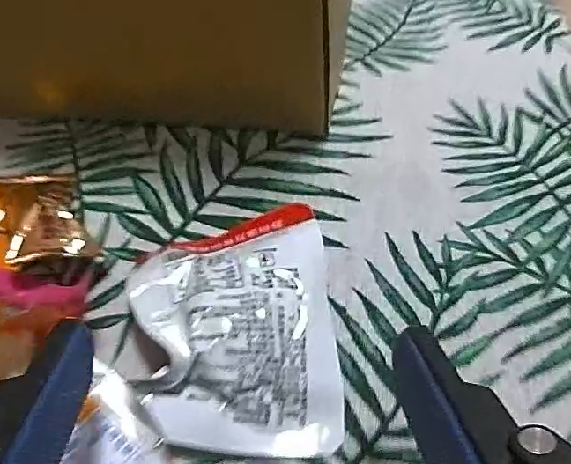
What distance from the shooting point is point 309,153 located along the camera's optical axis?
226 millimetres

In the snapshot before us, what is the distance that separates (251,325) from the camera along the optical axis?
6.29 inches

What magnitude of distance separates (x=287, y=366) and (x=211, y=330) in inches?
0.97

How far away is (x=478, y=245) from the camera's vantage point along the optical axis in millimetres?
191

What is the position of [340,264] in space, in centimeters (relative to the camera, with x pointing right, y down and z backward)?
(1.9, 1.1, -18.9)

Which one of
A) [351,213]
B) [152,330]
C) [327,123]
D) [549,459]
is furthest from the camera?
[327,123]

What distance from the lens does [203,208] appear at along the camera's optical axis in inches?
8.26

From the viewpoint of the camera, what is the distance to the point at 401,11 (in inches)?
11.90

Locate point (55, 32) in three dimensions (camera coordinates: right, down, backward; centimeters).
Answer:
(-9.8, -8.5, -20.6)

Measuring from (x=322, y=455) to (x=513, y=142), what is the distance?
0.157 metres

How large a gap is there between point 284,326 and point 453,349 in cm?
5.5

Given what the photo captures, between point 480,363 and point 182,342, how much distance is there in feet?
0.303

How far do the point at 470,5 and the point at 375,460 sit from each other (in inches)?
10.86

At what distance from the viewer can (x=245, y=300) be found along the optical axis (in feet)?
0.539

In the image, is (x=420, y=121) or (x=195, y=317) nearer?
(x=195, y=317)

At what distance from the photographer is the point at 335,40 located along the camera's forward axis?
0.697ft

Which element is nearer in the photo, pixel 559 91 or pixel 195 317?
pixel 195 317

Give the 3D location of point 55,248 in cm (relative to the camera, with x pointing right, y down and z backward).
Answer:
(-8.1, 0.7, -18.0)

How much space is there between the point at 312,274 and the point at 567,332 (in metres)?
0.090

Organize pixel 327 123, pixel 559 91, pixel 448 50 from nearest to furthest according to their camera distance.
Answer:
pixel 327 123 < pixel 559 91 < pixel 448 50

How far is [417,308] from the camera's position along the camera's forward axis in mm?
176

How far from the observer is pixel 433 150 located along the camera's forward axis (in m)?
0.223

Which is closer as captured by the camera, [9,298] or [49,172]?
[9,298]
